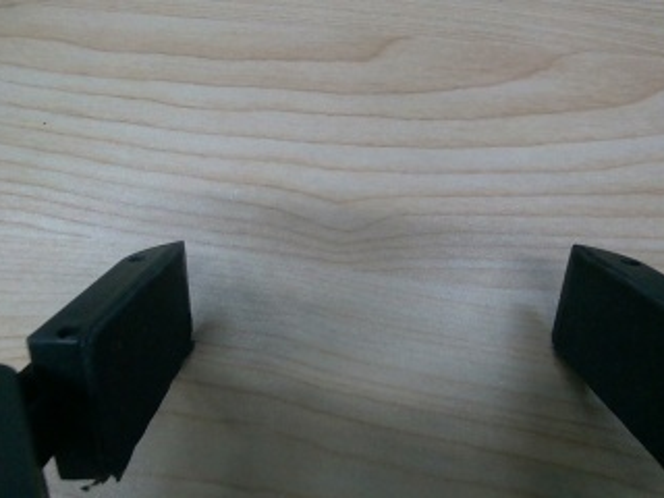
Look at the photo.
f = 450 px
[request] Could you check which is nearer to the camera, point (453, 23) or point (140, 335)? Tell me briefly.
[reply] Point (140, 335).
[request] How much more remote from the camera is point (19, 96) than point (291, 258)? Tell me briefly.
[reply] 2.6 cm.
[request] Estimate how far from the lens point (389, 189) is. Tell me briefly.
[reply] 11.9 cm.
